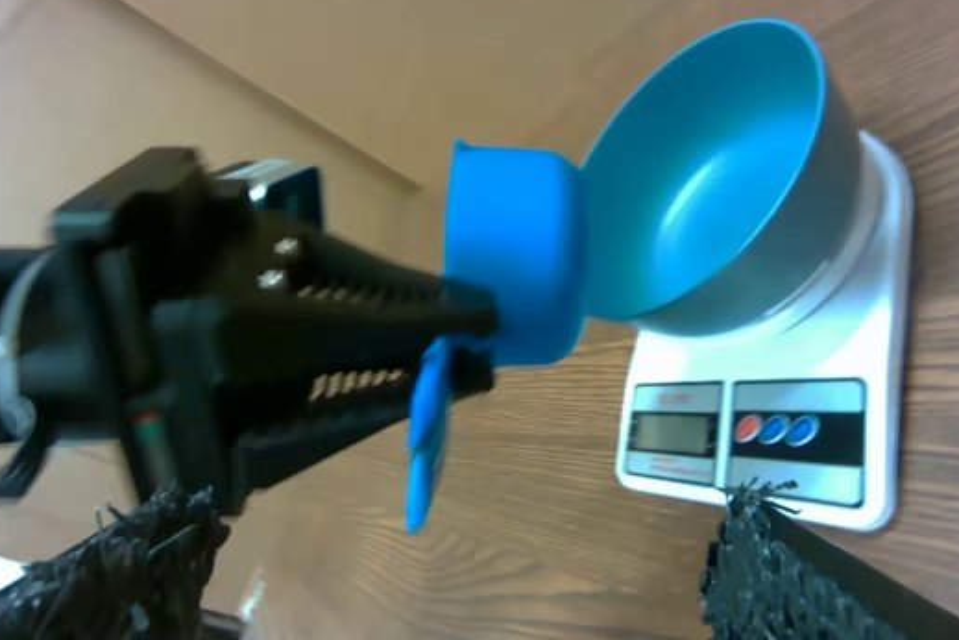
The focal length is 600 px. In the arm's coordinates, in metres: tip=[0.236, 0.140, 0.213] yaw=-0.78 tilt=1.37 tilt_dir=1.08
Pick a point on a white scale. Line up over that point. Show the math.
White scale: at (764, 400)
Spot straight below the gripper: below the picture
Gap right in the picture ≈ -0.035 m
Gap up in the picture ≈ 0.135 m
Picture right, in the arm's axes = (cos(yaw), sin(yaw)) = (cos(-0.78), sin(-0.78)) = (0.711, -0.703)
Picture up, in the arm's axes = (-sin(yaw), cos(yaw)) = (0.703, 0.711)
Move = gap right × picture right + gap up × picture up = -0.035 × (0.711, -0.703) + 0.135 × (0.703, 0.711) = (0.070, 0.121) m
New position = tip + move = (0.236, 0.140) + (0.070, 0.121) = (0.306, 0.261) m
Distance to move = √(0.070² + 0.121²) = 0.140 m
Lined up to begin with (within 0.02 m)? 0.140 ≥ 0.02, so no
